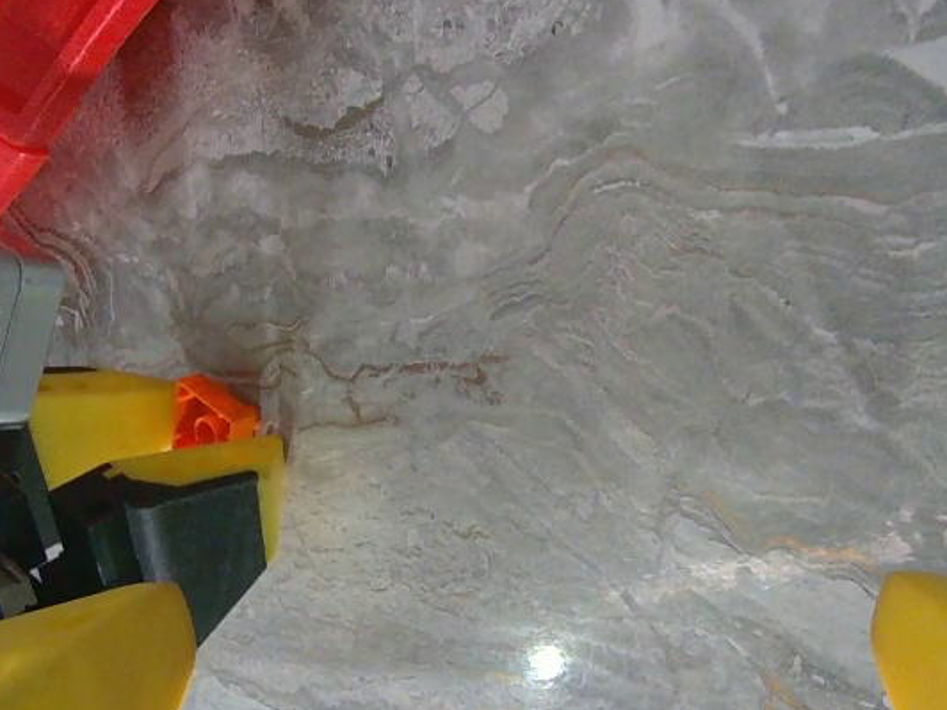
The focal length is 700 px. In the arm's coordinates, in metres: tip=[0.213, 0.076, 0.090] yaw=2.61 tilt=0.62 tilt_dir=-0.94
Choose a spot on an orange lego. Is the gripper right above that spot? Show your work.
Orange lego: pixel (216, 411)
Spot straight below the gripper: (719, 442)
Error right in the image ≈ -0.169 m
Error up in the image ≈ -0.013 m, ignoring height (the point only appears above the landing spot because of the viewpoint)
Image right, in the arm's axes = (cos(yaw), sin(yaw)) = (cos(2.61), sin(2.61)) = (-0.862, 0.507)
Image up, in the arm's axes = (-sin(yaw), cos(yaw)) = (-0.507, -0.862)
Move = error right × image right + error up × image up = -0.169 × (-0.862, 0.507) + (-0.013) × (-0.507, -0.862) = (0.152, -0.074) m
New position = tip + move = (0.213, 0.076) + (0.152, -0.074) = (0.365, 0.002) m
Distance to move = √(0.152² + (-0.074)²) = 0.169 m
Lined up (within 0.02 m)? 0.169 ≥ 0.02, so no
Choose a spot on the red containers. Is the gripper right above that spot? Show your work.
Red containers: pixel (61, 29)
Spot straight below the gripper: (719, 442)
Error right in the image ≈ -0.175 m
Error up in the image ≈ 0.105 m
Image right, in the arm's axes = (cos(yaw), sin(yaw)) = (cos(2.61), sin(2.61)) = (-0.862, 0.507)
Image up, in the arm's axes = (-sin(yaw), cos(yaw)) = (-0.507, -0.862)
Move = error right × image right + error up × image up = -0.175 × (-0.862, 0.507) + 0.105 × (-0.507, -0.862) = (0.098, -0.179) m
New position = tip + move = (0.213, 0.076) + (0.098, -0.179) = (0.311, -0.103) m
Distance to move = √(0.098² + (-0.179)²) = 0.204 m
Lined up (within 0.02 m)? 0.204 ≥ 0.02, so no
